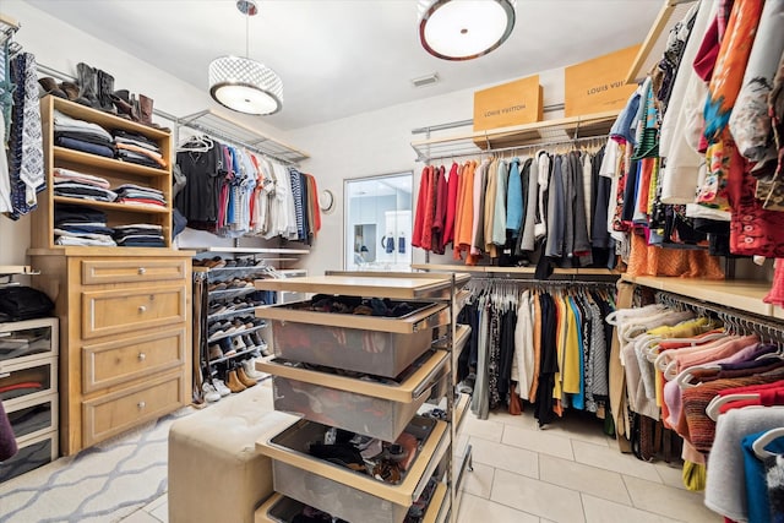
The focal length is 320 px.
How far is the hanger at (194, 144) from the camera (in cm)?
267.8
